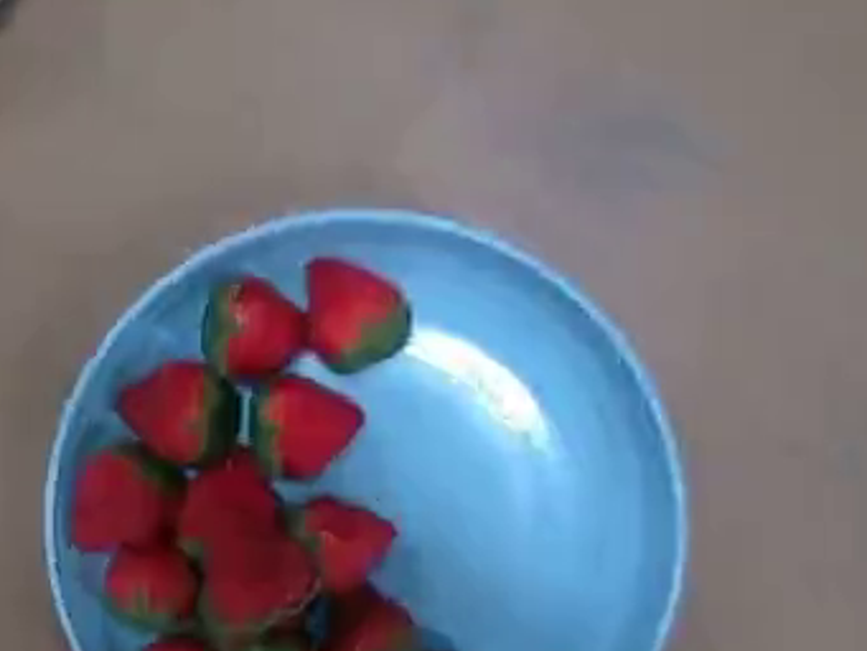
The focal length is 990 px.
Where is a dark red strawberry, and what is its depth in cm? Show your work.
Location: (181, 408)
Opposite edges: (149, 375), (224, 450)
Size in the image = √((224 − 149)² + (450 − 375)²) = 106 px
Real size ≈ 3.2 cm
Distance from the camera = focal length × real size / size in the image = 990 × 3.2 / 106 = 29.9 cm
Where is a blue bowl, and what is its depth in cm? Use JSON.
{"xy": [514, 451], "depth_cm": 31.9}
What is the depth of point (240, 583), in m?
0.28
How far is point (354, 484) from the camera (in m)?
0.32
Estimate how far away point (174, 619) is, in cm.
30.5
